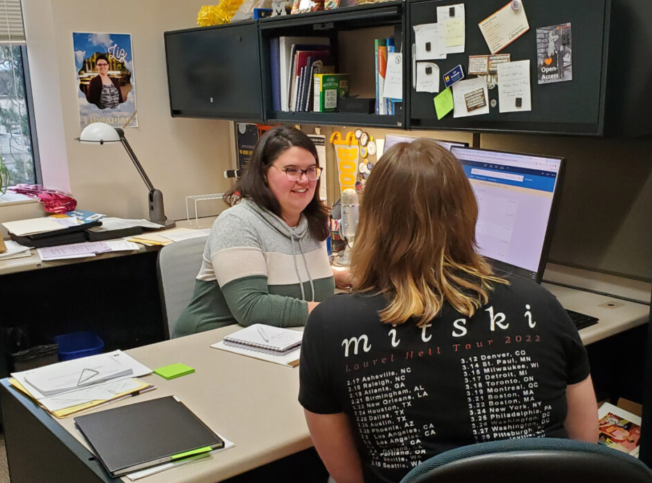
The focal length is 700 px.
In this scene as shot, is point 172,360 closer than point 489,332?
No

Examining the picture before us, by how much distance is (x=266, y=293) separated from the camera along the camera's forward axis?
81.3 inches

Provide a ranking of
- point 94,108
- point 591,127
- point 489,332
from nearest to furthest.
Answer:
point 489,332, point 591,127, point 94,108

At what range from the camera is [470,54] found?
2.07 meters

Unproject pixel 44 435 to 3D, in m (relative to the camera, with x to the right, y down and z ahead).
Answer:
(-0.61, 0.42, 1.51)

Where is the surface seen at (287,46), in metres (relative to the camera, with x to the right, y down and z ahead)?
(-0.16, -0.78, 2.80)

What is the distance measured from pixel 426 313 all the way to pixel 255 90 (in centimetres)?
201

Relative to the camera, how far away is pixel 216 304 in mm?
2173

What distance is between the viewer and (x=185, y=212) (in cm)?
389

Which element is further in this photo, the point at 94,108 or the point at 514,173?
the point at 94,108

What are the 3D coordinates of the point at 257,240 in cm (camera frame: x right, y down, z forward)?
(-21, 0, 212)

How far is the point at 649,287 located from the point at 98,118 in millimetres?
2641

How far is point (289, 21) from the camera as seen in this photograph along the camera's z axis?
8.78ft

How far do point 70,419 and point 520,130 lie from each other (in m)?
1.40

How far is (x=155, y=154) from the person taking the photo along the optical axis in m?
3.72

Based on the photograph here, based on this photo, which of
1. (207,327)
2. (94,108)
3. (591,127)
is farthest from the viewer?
(94,108)

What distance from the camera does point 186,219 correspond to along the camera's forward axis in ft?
12.6

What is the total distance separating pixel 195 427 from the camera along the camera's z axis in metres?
1.42

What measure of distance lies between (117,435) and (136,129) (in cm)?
251

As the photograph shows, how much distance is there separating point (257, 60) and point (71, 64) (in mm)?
1081

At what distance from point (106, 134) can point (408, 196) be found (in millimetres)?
2345

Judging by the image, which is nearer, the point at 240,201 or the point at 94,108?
the point at 240,201

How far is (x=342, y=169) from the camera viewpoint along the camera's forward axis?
3055 mm
